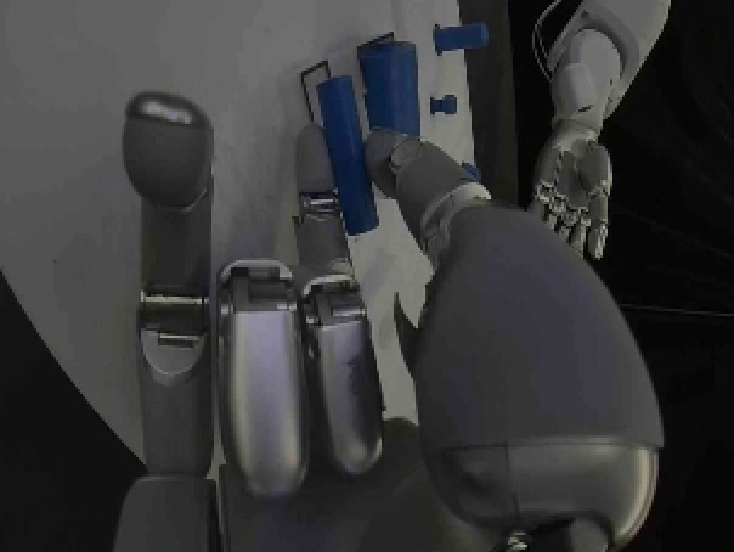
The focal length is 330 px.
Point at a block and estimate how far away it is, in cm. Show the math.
Pixel: (392, 88)
Opposite edges: (365, 87), (416, 84)
Size in pixels = √((416 − 365)² + (87 − 84)²) = 51 px
Physical size ≈ 2.5 cm
Depth = focal length × physical size / size in pixels = 330 × 2.5 / 51 = 16.2 cm
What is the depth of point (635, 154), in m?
0.751
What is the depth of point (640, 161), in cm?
74.4
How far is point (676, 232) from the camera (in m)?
0.696
